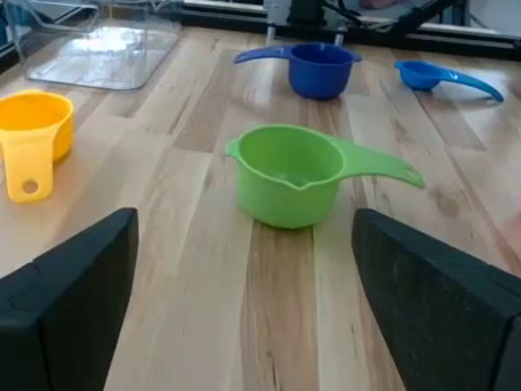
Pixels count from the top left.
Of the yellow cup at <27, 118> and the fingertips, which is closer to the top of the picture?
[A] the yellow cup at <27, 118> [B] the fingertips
A
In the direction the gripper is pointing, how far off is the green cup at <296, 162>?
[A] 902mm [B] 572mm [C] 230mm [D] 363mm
C
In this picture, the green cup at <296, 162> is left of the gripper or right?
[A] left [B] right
B
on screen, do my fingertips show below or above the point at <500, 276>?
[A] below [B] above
B
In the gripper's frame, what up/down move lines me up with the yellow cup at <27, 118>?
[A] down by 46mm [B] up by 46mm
A
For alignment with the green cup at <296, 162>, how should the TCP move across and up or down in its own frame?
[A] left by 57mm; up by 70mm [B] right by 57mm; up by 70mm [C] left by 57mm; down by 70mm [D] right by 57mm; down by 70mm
D
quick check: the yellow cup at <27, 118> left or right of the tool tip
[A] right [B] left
B
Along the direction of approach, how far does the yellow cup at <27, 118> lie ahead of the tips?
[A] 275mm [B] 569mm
A
